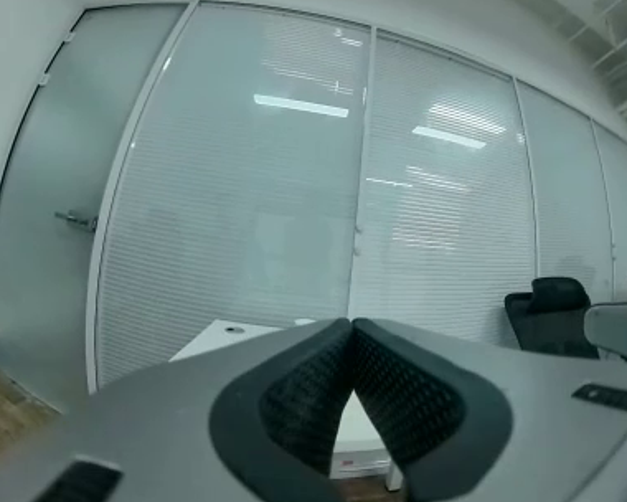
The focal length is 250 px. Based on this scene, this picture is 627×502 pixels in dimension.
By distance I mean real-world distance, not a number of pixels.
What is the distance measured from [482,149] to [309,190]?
0.915 metres

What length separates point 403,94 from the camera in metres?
0.984

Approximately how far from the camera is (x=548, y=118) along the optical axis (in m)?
1.051

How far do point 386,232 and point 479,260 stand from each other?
475 mm

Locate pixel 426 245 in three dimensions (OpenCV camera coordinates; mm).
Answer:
(470, -11, 983)

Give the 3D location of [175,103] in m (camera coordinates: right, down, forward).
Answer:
(-0.621, -0.599, 0.899)

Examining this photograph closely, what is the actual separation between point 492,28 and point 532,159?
3.540 feet

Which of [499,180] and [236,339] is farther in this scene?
[499,180]

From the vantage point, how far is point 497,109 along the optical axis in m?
1.021

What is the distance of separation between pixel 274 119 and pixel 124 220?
732 mm

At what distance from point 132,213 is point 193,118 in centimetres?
45.8

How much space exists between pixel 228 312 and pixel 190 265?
22.3cm

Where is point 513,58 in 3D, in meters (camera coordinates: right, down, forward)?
(1.381, -1.274, 1.038)

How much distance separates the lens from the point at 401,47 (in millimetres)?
987

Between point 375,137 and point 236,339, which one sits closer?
point 236,339

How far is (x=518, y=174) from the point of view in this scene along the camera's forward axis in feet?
3.350

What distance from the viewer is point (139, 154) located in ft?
2.919

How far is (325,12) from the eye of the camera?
93.1cm

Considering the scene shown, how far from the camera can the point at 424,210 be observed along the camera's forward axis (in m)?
0.984

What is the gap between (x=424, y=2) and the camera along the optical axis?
995 millimetres
